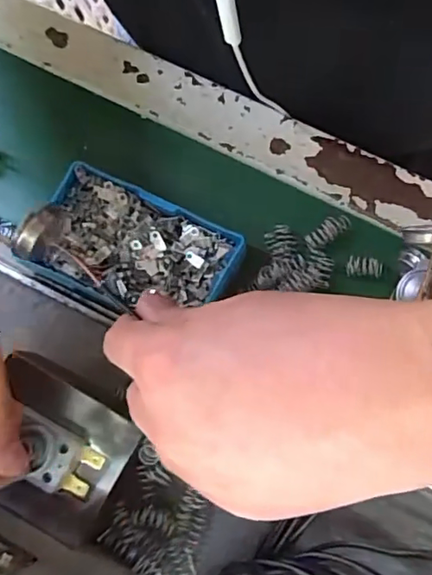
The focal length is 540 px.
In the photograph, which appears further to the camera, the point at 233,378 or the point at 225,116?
the point at 225,116

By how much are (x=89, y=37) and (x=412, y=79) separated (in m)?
0.212

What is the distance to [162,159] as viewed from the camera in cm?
36.0

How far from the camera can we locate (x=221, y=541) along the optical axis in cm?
27.2

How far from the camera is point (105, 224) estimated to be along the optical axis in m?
0.334

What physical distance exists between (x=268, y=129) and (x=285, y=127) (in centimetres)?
1.1

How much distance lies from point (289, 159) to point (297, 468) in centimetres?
22.5

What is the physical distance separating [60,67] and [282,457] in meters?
0.315

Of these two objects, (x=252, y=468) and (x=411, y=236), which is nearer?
(x=252, y=468)

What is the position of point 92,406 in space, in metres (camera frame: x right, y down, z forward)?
(-0.058, 0.060, 0.272)

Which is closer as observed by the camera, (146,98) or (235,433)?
(235,433)

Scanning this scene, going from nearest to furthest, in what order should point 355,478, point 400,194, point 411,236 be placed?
point 355,478 < point 411,236 < point 400,194

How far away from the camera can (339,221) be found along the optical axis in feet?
1.069

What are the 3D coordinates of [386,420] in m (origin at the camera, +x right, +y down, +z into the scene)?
(0.049, 0.038, 0.144)

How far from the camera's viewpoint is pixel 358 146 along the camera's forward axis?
1.096 feet

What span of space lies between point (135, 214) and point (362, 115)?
151mm

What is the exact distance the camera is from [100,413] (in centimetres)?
27.0

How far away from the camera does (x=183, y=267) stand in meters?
0.328

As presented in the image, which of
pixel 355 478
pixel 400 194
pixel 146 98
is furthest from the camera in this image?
pixel 146 98

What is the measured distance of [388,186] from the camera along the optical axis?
0.325m

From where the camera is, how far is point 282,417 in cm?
15.2

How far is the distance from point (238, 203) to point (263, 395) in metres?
0.223

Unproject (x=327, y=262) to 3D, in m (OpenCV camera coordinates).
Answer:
(0.070, -0.014, 0.319)
